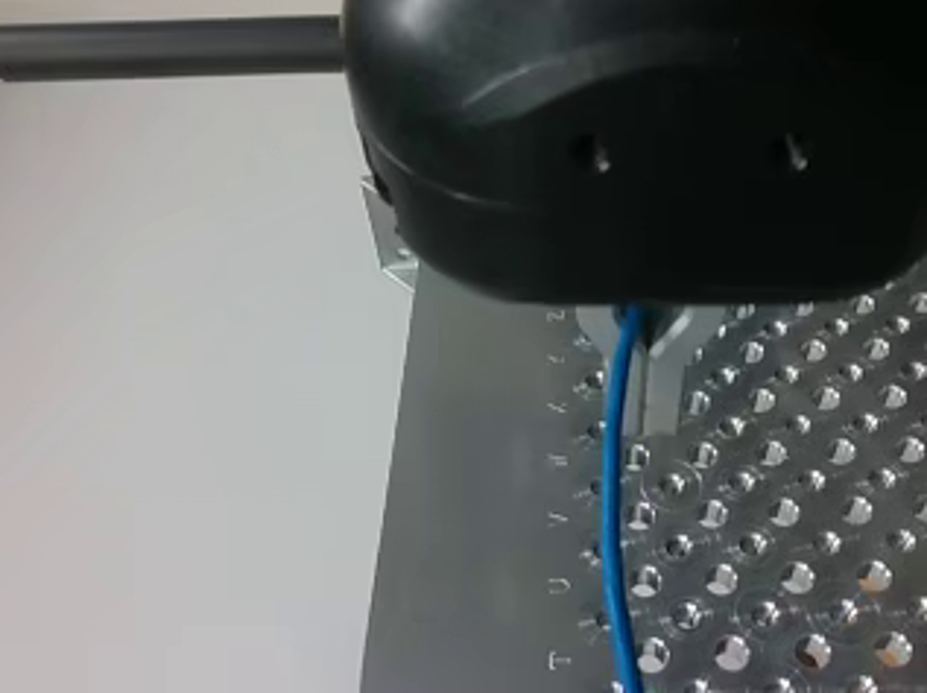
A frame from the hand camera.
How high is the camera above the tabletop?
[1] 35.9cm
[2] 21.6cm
2

